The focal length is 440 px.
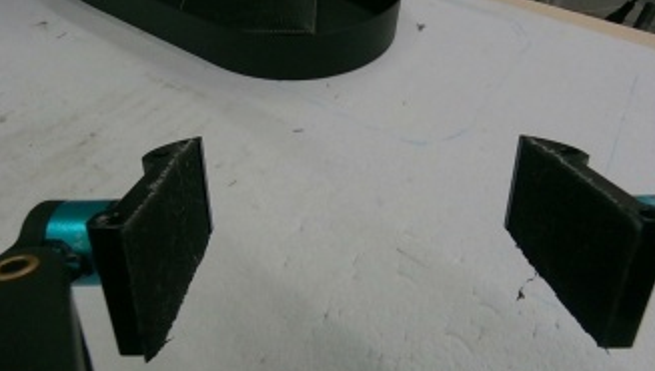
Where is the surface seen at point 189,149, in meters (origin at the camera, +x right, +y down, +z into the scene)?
(-0.032, -0.008, 0.102)

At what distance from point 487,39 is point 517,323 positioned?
0.727 ft

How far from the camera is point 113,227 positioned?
70 mm

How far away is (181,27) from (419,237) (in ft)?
0.66

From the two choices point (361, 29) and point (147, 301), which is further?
point (361, 29)

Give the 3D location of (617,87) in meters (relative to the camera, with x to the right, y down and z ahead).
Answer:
(0.184, -0.062, 0.276)

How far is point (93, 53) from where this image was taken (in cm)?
28.5

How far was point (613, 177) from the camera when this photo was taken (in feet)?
0.72

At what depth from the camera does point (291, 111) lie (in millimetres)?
249

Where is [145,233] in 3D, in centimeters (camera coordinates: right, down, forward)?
(-3.3, 0.9, 7.8)

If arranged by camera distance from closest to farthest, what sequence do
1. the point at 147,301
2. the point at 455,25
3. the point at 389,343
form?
the point at 147,301 < the point at 389,343 < the point at 455,25

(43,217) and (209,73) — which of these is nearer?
(43,217)

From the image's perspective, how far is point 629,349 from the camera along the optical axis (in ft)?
0.52

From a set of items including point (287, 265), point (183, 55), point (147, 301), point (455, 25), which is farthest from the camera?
point (455, 25)

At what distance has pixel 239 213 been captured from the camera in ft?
0.64

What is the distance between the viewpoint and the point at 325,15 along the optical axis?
33.1cm

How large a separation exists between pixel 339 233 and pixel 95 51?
0.714 feet

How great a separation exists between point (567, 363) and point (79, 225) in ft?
0.53

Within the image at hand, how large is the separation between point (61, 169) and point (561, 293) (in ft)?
0.72

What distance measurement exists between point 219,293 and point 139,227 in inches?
3.89

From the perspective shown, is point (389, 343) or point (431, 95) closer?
point (389, 343)

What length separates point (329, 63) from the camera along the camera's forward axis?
26.7 centimetres

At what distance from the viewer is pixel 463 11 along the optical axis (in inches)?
13.57
